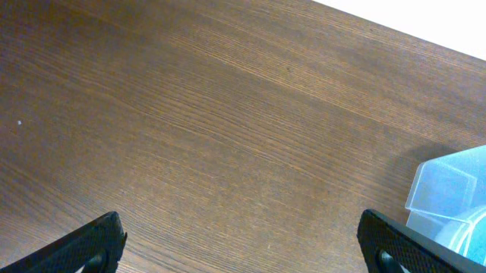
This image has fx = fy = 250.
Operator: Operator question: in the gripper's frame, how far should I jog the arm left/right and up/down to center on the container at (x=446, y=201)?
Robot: right: 25.4 cm, down: 13.5 cm
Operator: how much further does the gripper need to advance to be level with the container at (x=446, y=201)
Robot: 16.9 cm
